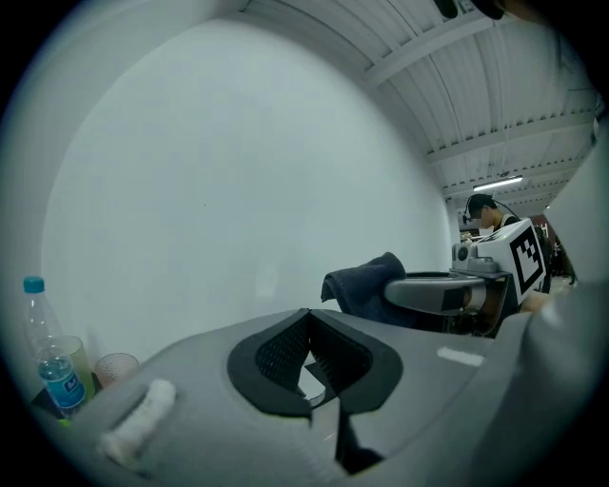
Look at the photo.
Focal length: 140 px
viewer distance to the cloth seen at 366,286: 0.12 m.
depth reading for the surface at 254,307: 0.27 m.
the surface at 351,285 camera depth: 0.12 m.
distance the surface at 195,159 to the surface at 351,285: 0.35 m.
farther of the surface at 421,166 and the surface at 224,227: The surface at 421,166.
farther of the surface at 401,207 and the surface at 195,159: The surface at 401,207.
